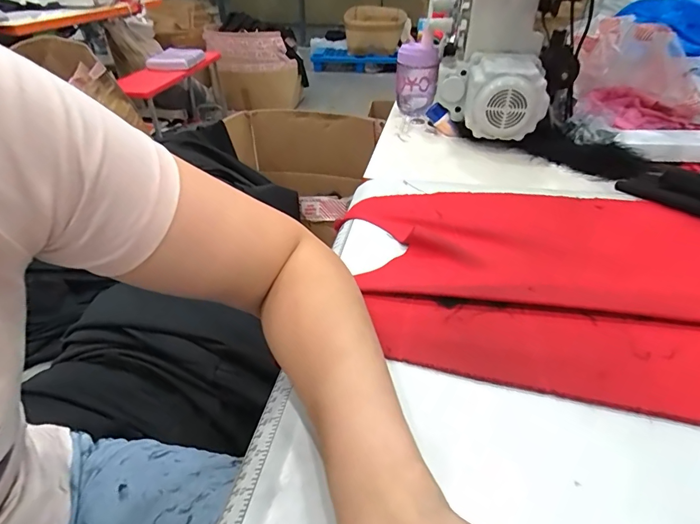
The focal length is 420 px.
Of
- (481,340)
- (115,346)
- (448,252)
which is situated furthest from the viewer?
(115,346)

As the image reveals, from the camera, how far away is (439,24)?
2.479 ft

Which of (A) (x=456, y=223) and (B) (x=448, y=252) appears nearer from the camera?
(B) (x=448, y=252)

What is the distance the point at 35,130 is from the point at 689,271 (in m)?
0.515

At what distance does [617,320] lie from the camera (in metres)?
0.359

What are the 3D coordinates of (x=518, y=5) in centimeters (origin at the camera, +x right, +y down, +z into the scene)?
(27.0, -41.1, 67.9)

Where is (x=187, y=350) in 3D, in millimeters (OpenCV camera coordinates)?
(-239, 131, 627)

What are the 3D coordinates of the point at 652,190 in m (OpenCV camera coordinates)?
(0.377, -0.089, 0.529)

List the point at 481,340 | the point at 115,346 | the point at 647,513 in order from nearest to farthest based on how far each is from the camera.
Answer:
the point at 647,513 < the point at 481,340 < the point at 115,346

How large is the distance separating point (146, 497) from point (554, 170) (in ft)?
2.160

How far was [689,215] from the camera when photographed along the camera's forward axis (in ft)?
1.649

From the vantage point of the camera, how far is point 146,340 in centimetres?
63.9

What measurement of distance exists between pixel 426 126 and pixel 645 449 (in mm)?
660

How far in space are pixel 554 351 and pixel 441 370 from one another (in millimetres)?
92

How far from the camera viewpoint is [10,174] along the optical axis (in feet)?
0.612

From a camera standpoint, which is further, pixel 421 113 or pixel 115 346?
pixel 421 113

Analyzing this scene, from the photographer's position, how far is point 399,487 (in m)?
0.205

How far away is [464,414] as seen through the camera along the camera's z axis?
324mm

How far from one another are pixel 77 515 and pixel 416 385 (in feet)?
1.011

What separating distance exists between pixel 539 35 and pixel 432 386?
0.632 metres

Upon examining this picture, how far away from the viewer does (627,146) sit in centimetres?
64.3

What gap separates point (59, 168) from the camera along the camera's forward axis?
0.654ft

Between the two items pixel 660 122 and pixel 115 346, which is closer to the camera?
pixel 115 346
